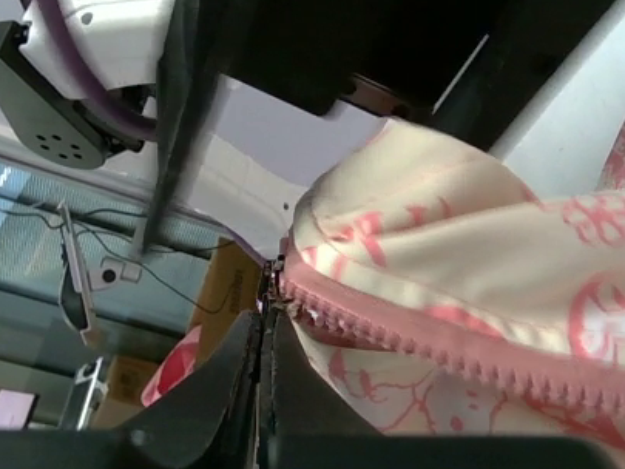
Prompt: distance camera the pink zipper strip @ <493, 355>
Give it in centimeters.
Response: About 13 cm.

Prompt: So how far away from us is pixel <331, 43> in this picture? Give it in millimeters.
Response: About 183 mm.

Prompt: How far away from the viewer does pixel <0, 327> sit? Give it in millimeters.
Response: About 4797 mm.

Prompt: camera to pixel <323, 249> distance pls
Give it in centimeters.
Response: About 14 cm.

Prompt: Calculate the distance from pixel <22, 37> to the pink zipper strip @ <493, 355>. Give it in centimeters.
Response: About 33 cm.

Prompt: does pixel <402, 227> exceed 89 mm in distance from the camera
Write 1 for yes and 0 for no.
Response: 1

